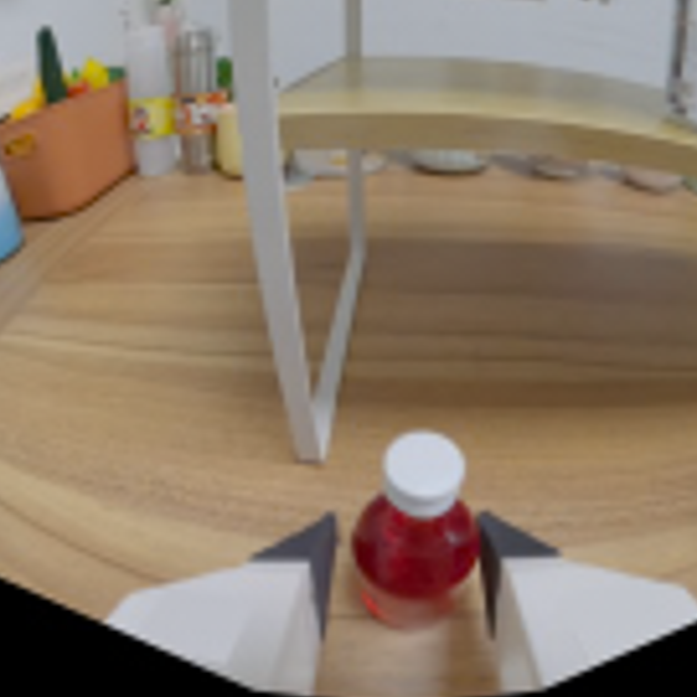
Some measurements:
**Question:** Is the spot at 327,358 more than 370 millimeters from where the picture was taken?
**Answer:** Nope.

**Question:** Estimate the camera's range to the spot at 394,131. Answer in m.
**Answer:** 0.109 meters.

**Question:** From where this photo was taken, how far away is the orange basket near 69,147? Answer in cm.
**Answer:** 43.6 centimeters.

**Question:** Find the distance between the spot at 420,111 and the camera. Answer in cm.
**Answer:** 10.5 centimeters.

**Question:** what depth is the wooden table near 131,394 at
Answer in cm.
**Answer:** 25.4 centimeters.

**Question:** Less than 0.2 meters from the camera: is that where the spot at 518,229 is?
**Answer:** Nope.

